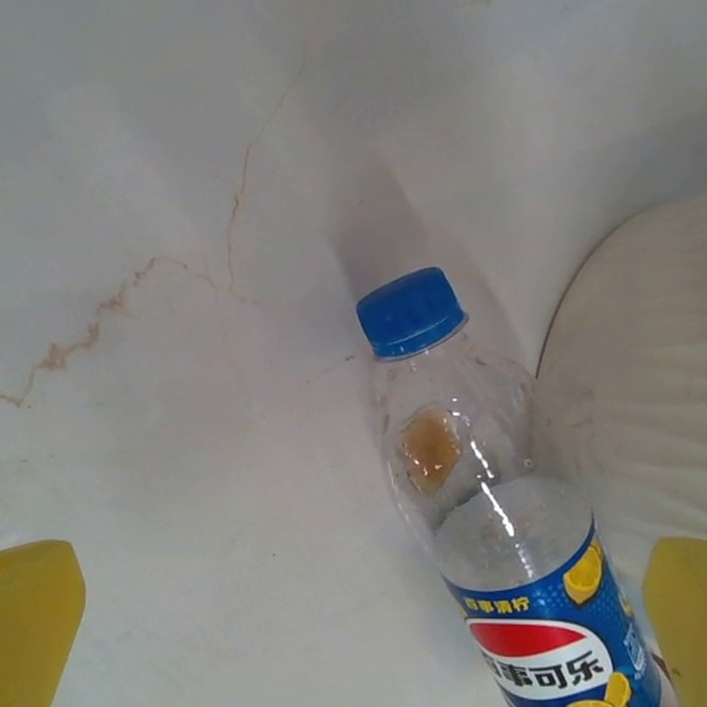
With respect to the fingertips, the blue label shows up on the right side of the frame.
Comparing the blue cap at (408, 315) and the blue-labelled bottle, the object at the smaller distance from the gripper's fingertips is the blue cap.
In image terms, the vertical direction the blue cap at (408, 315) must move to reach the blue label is down.
